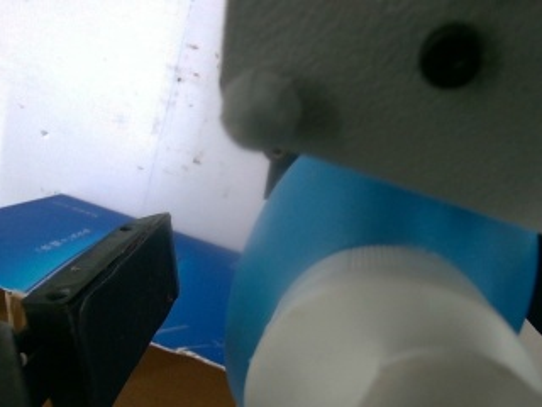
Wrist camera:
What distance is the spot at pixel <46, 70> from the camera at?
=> roughly 36.9 centimetres
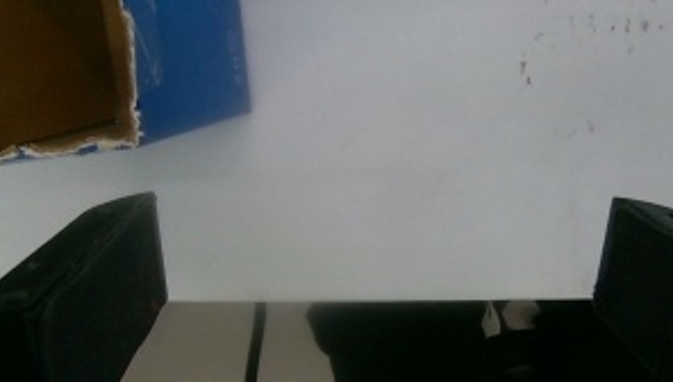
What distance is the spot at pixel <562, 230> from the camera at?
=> roughly 34.2 centimetres
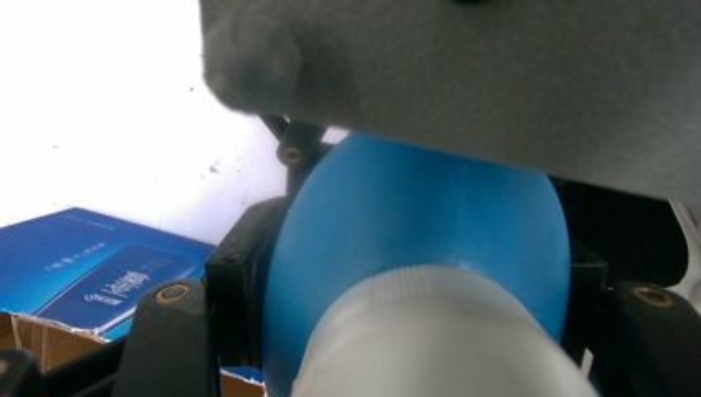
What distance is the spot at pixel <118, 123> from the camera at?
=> roughly 34.1 centimetres
